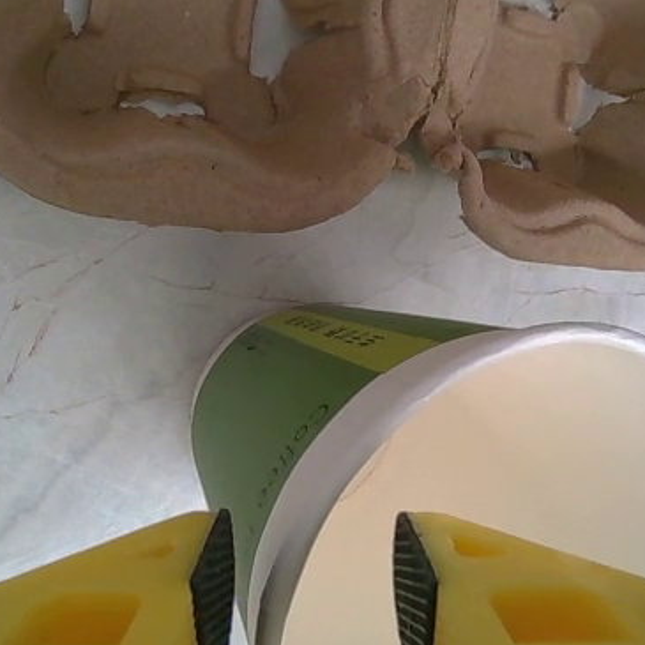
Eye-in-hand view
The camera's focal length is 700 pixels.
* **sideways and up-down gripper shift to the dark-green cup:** Left 0.004 m and up 0.002 m
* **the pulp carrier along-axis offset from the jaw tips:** 0.108 m
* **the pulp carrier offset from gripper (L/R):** Right 0.006 m
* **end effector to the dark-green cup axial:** 0.024 m
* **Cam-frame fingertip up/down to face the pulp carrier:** Up
